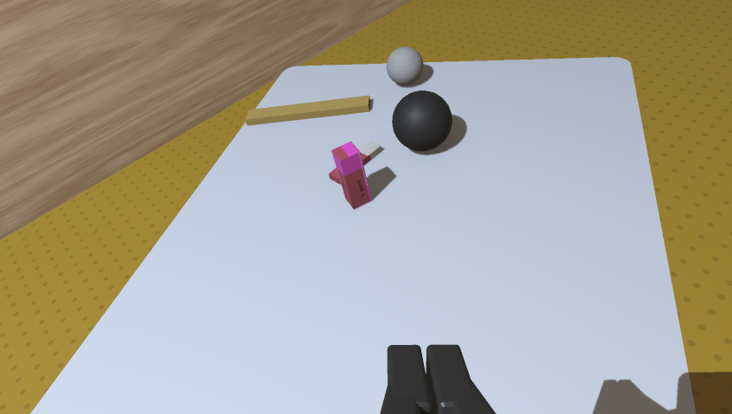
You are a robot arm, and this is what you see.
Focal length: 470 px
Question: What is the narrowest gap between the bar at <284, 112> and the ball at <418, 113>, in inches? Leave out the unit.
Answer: 2.6

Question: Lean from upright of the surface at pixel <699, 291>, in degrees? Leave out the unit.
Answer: 90

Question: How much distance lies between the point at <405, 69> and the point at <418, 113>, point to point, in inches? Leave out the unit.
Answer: 4.9

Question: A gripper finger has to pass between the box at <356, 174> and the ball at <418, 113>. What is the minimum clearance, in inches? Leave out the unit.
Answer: 2.1

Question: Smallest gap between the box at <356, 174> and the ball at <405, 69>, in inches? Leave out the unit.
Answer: 6.5

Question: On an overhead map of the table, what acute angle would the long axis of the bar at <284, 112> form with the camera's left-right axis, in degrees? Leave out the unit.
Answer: 4

